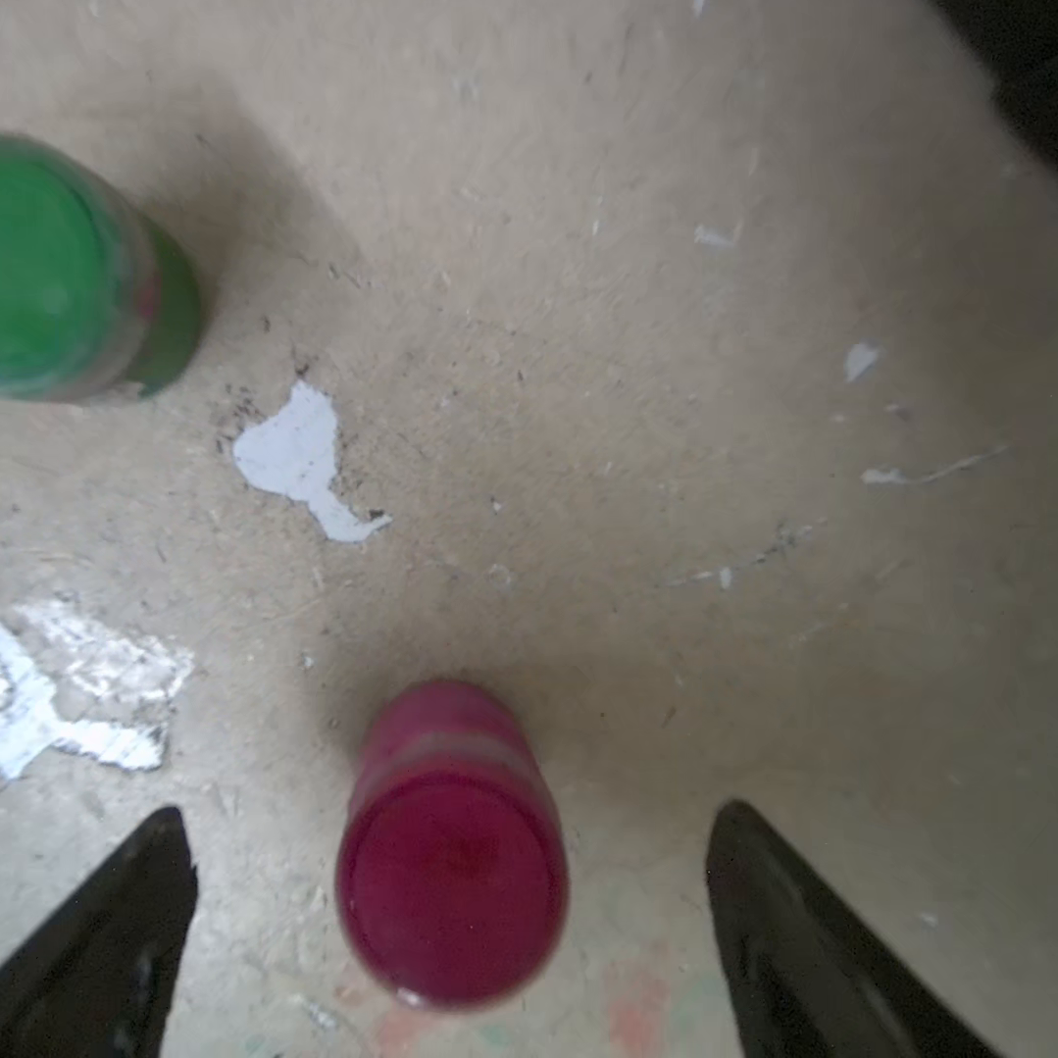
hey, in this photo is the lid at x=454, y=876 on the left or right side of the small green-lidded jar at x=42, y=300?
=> Right
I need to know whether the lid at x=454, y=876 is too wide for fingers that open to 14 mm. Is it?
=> Yes
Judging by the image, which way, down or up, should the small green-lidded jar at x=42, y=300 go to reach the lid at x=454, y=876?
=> Down
